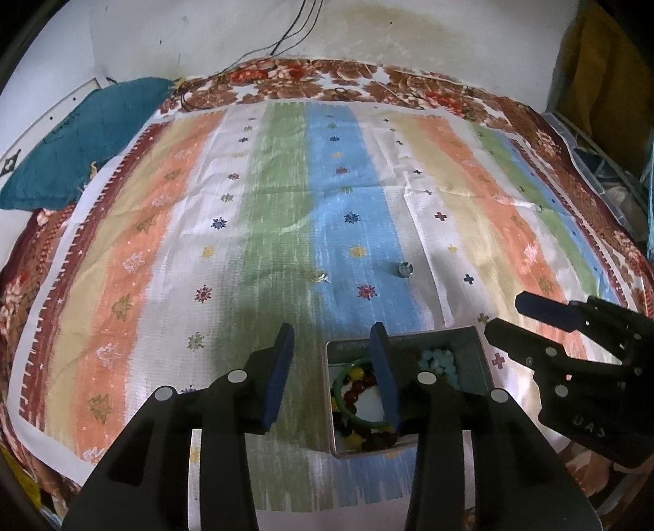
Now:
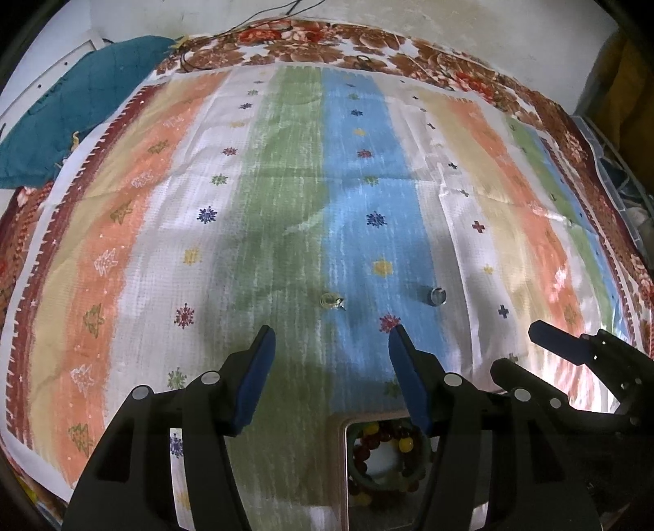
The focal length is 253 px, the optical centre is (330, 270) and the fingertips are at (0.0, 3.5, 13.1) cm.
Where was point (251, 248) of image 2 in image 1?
[255, 245]
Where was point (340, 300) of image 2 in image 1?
[324, 275]
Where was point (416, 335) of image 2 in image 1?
[389, 298]
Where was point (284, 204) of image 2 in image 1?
[279, 213]
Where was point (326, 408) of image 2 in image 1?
[318, 356]
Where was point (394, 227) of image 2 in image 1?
[366, 222]
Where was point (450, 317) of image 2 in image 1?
[418, 285]
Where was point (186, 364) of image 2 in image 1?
[204, 328]
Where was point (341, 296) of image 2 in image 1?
[325, 273]
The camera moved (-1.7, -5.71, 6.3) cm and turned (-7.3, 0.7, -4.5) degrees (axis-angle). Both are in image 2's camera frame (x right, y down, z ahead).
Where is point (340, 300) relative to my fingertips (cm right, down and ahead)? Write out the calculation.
In image 1: (324, 275)
Lens distortion: small
Without the rotation = (324, 275) rotated by (7.3, -0.7, 4.5) degrees = (322, 242)
Parallax in y = 242 - 300 = -58 px
Pixels from centre = 242 - 270 = -28 px
Depth = (focal length * move down - pixels from centre * move ahead) / parallax = (253 * (-5.71) - (-28) * 6.3) / (-58) = (-1444.63 - (-176.4)) / (-58) = -1268.23 / (-58) = 21.9 cm
Right of the camera = (x - centre x) * depth / focal length = (340 - 330) * 21.9 / 253 = 0.9 cm
Down from the camera = (y - centre y) * depth / focal length = (300 - 270) * 21.9 / 253 = 2.6 cm
From the fingertips = (right, down, depth) - fingertips = (0.9, 2.6, 21.9) - (0.0, 3.5, 13.1) = (0.9, -0.9, 8.8) cm
Between the fingers? no
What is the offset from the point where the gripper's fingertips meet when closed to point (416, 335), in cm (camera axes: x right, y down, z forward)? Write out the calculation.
In image 1: (389, 298)
Lens distortion: small
Without the rotation = (389, 298) rotated by (7.3, -0.7, 4.5) degrees = (384, 270)
Parallax in y = 270 - 335 = -65 px
Pixels from centre = 270 - 270 = 0 px
Depth = (focal length * move down - pixels from centre * move ahead) / parallax = (253 * (-5.71) - 0 * 6.3) / (-65) = (-1444.63 - 0) / (-65) = -1444.63 / (-65) = 22.2 cm
Right of the camera: about 8.0 cm
Down from the camera: about 6.1 cm
From the fingertips = (right, down, depth) - fingertips = (8.0, 6.1, 22.2) - (0.0, 3.5, 13.1) = (8.0, 2.6, 9.1) cm
Between the fingers? no
